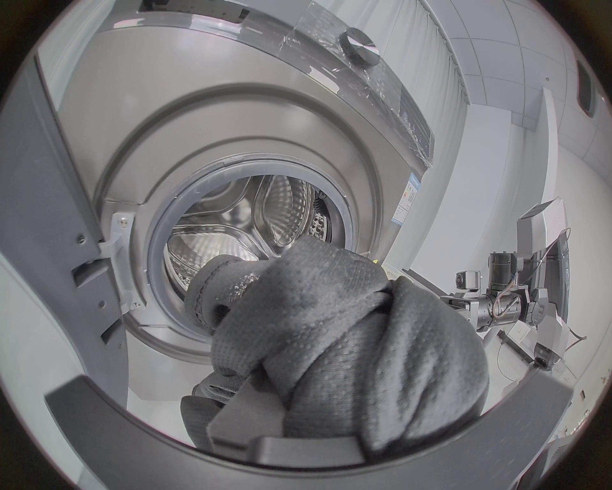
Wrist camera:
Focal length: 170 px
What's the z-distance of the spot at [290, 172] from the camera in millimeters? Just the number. 178
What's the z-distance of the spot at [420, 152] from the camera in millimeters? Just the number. 258
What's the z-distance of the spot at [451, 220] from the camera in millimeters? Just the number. 1778
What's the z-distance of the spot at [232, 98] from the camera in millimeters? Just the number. 116
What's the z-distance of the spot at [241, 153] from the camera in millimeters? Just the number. 148
